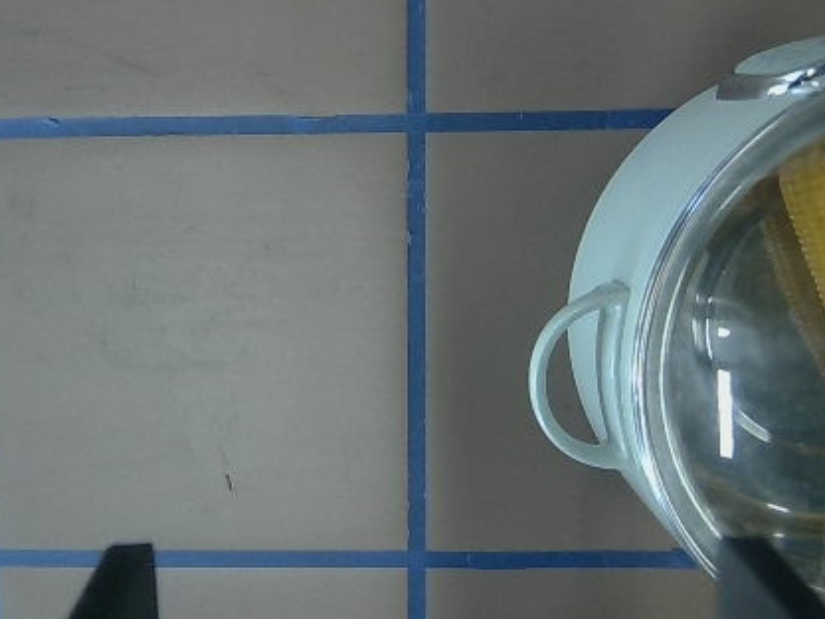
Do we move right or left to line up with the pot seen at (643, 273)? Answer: right
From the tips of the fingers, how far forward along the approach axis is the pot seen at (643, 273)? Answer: 18.9 cm
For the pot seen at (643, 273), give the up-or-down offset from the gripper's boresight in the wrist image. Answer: 2.2 cm up
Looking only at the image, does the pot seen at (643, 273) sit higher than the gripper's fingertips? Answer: yes
